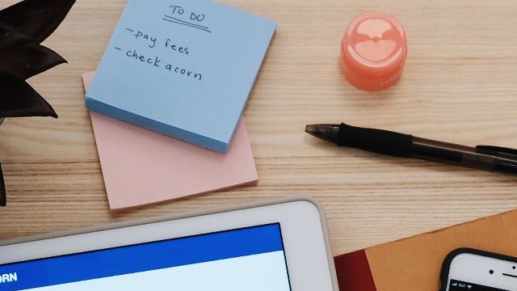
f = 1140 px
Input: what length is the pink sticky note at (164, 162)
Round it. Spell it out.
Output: three inches
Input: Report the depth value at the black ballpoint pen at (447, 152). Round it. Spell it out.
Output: twenty-two inches
